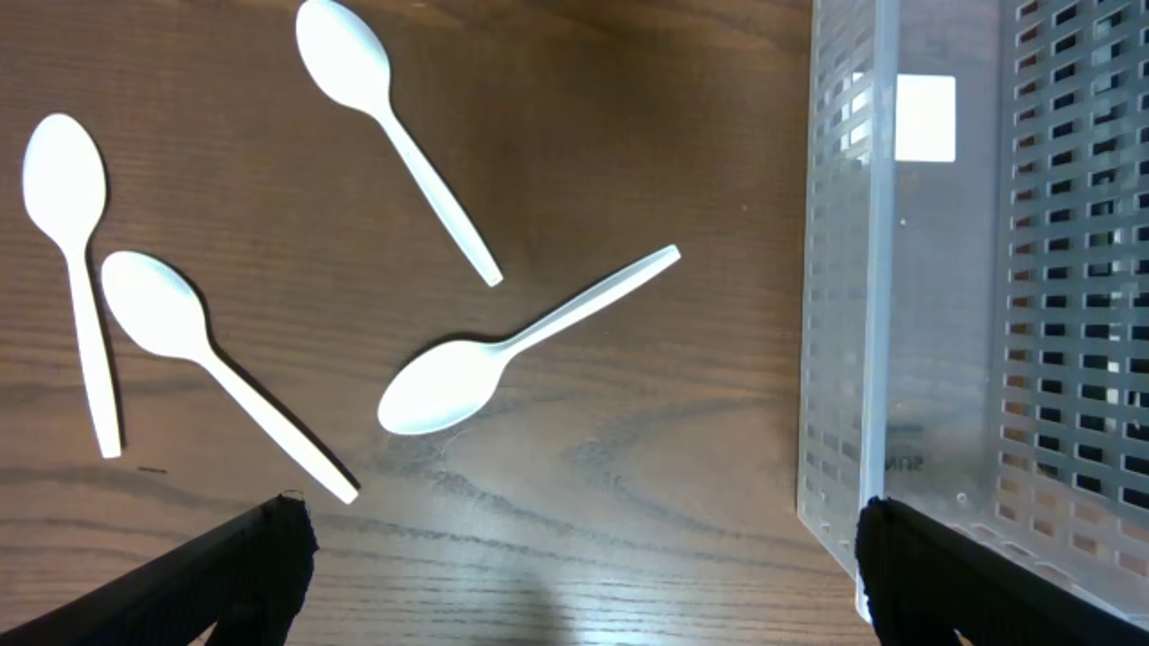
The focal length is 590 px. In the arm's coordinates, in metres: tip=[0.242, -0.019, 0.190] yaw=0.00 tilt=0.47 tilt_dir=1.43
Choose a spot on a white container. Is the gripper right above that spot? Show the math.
White container: at (975, 302)
Spot straight below the gripper: (549, 392)
Offset right in the picture ≈ 0.226 m
Offset up in the picture ≈ 0.049 m
Picture right, in the arm's axes = (cos(yaw), sin(yaw)) = (cos(0.00), sin(0.00)) = (1.000, 0.000)
Picture up, in the arm's axes = (-sin(yaw), cos(yaw)) = (0.000, 1.000)
Move = offset right * picture right + offset up * picture up = 0.226 * (1.000, 0.000) + 0.049 * (0.000, 1.000) = (0.226, 0.049) m
Target = tip + move = (0.242, -0.019) + (0.226, 0.049) = (0.468, 0.030) m
Length of the move = sqrt(0.226^2 + 0.049^2) = 0.231 m
Lined up (within 0.02 m)? 0.231 >= 0.02, so no
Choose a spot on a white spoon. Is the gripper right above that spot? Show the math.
White spoon: at (153, 302)
Spot straight below the gripper: (549, 392)
Offset right in the picture ≈ -0.195 m
Offset up in the picture ≈ 0.043 m
Picture right, in the arm's axes = (cos(yaw), sin(yaw)) = (cos(0.00), sin(0.00)) = (1.000, 0.000)
Picture up, in the arm's axes = (-sin(yaw), cos(yaw)) = (0.000, 1.000)
Move = offset right * picture right + offset up * picture up = -0.195 * (1.000, 0.000) + 0.043 * (0.000, 1.000) = (-0.195, 0.043) m
Target = tip + move = (0.242, -0.019) + (-0.195, 0.043) = (0.047, 0.024) m
Length of the move = sqrt((-0.195)^2 + 0.043^2) = 0.200 m
Lined up (within 0.02 m)? 0.200 >= 0.02, so no
